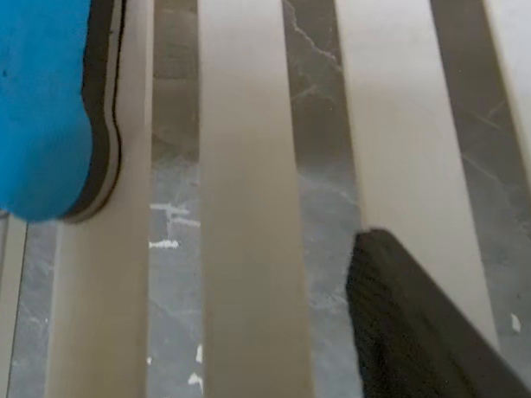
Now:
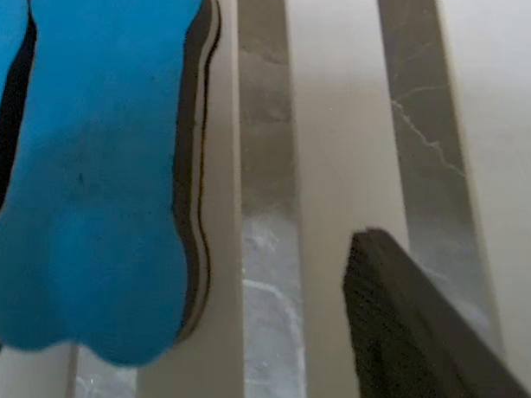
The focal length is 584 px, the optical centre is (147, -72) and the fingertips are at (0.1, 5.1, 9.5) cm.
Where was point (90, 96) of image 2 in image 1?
[14, 6]
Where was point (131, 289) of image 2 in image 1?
[44, 158]
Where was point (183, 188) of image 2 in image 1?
[95, 81]
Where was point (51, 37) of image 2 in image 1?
out of view
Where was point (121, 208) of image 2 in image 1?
[37, 95]
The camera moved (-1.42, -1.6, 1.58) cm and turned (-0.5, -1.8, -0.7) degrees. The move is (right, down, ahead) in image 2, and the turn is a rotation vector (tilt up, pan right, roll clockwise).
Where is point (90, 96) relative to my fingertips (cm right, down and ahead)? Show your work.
Same point in image 1: (14, 6)
Lens distortion: small
Without the rotation = (14, 6) rotated by (0.5, 1.8, 0.7) degrees = (32, -1)
Parallax in y = -1 - 96 = -97 px
Pixels from centre = -1 - (-72) = 71 px
Depth = (focal length * move down - pixels from centre * move ahead) / parallax = (584 * (-1.6) - 71 * 1.58) / (-97) = (-934.4 - 112.18) / (-97) = -1046.58 / (-97) = 10.8 cm
Right of the camera: about -1.1 cm
Down from the camera: about 2.9 cm
From the fingertips = (right, down, depth) - fingertips = (-1.1, 2.9, 10.8) - (0.1, 5.1, 9.5) = (-1.2, -2.2, 1.3) cm
Between the fingers? no
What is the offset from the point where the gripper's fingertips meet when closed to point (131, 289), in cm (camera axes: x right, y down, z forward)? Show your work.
Same point in image 1: (44, 158)
Lens distortion: small
Without the rotation = (44, 158) rotated by (0.5, 1.8, 0.7) degrees = (60, 150)
Parallax in y = 150 - 289 = -139 px
Pixels from centre = 150 - (-72) = 222 px
Depth = (focal length * move down - pixels from centre * move ahead) / parallax = (584 * (-1.6) - 222 * 1.58) / (-139) = (-934.4 - 350.76) / (-139) = -1285.16 / (-139) = 9.2 cm
Right of the camera: about -0.3 cm
Down from the camera: about 5.3 cm
From the fingertips = (right, down, depth) - fingertips = (-0.3, 5.3, 9.2) - (0.1, 5.1, 9.5) = (-0.4, 0.2, -0.3) cm
Between the fingers? yes
